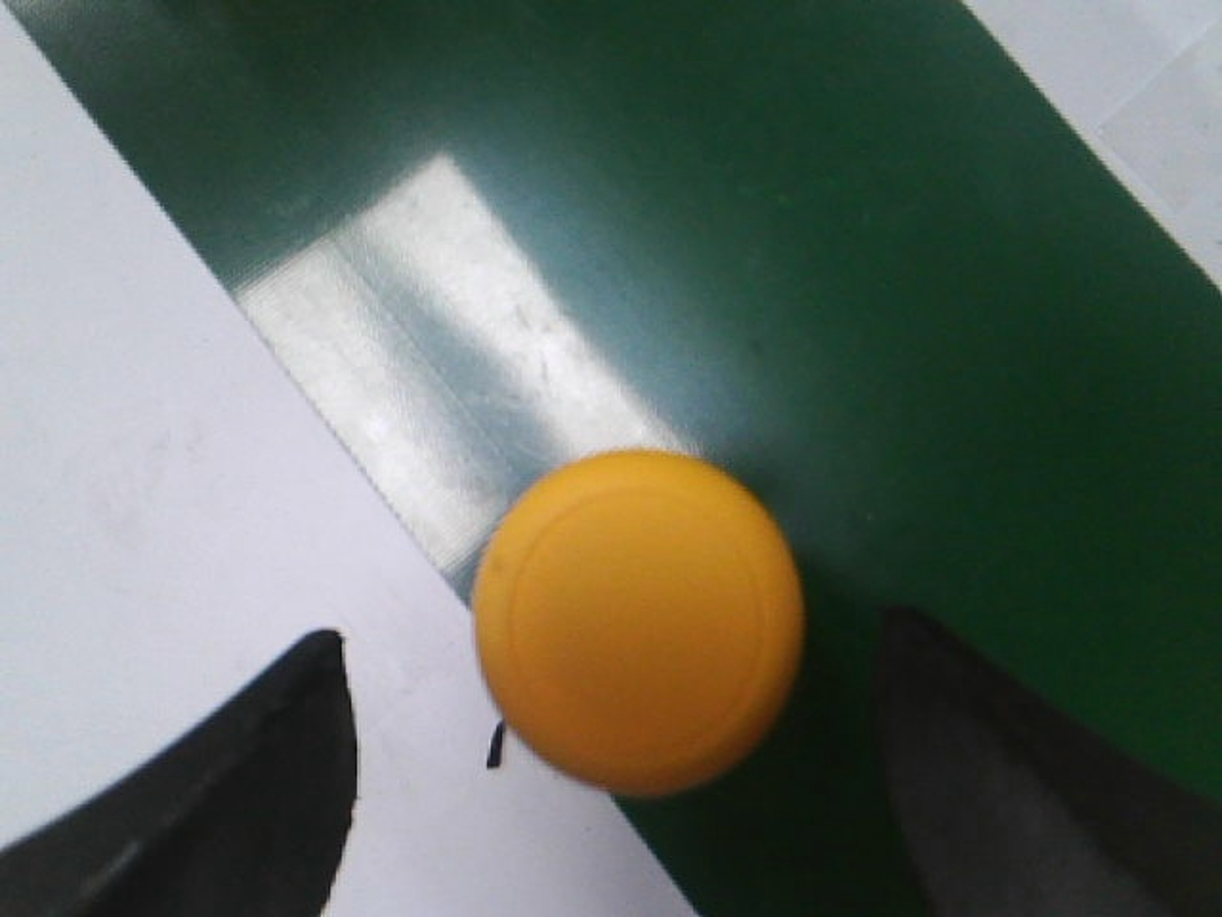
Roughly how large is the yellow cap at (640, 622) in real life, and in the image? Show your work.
Physical size: about 3.9 cm
Edges: (616, 452), (664, 792)
Apparent size = sqrt((664 - 616)^2 + (792 - 452)^2) = 343 px
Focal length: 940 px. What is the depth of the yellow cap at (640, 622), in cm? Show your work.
Depth = focal length * physical size / apparent size = 940 * 3.9 / 343 = 10.7 cm
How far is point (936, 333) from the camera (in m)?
0.18
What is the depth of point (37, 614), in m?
0.26
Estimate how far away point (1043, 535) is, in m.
0.18
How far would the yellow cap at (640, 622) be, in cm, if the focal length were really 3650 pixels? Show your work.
Depth = focal length * physical size / apparent size = 3650 * 3.9 / 343 = 41.5 cm
